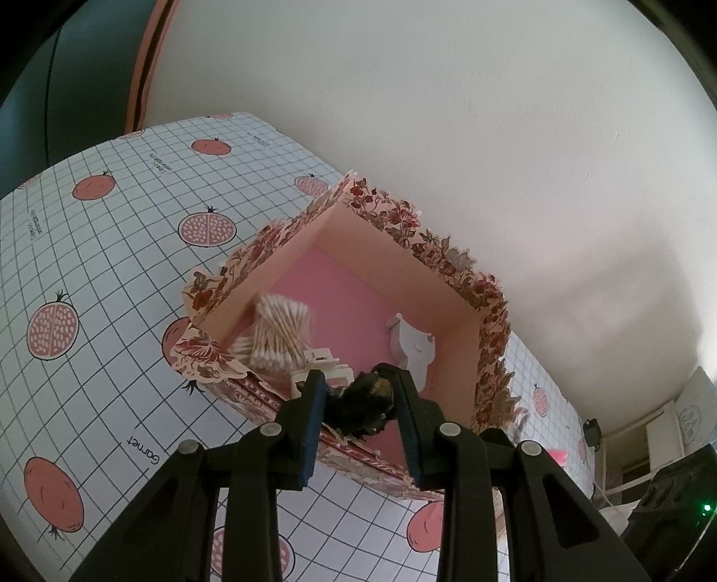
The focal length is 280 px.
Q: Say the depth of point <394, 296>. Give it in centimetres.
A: About 35 centimetres from the camera.
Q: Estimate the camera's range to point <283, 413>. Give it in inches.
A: 4 inches or so.
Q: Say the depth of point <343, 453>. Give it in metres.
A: 0.15 metres, roughly.
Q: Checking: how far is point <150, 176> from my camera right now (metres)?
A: I'd estimate 0.27 metres.
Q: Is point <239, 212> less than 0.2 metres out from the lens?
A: No.
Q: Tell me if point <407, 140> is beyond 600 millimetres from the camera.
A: No.
